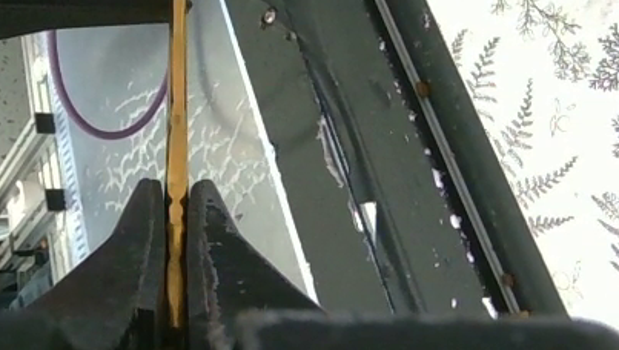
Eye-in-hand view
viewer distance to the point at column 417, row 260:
401 mm
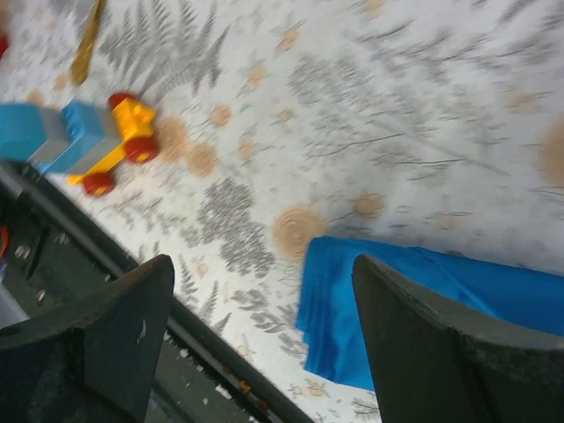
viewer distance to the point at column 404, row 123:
244 mm
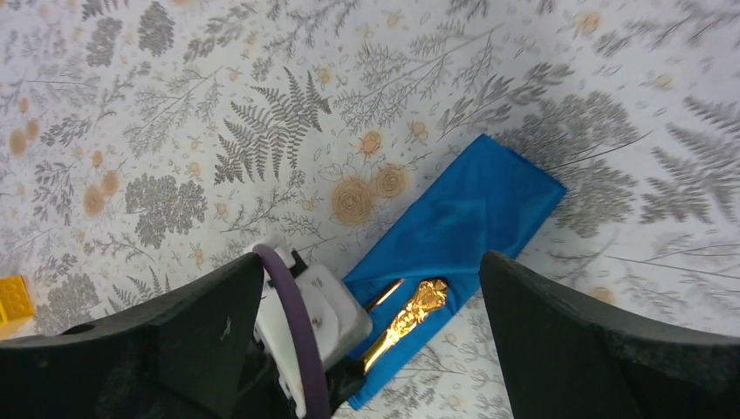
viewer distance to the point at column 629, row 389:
63 mm
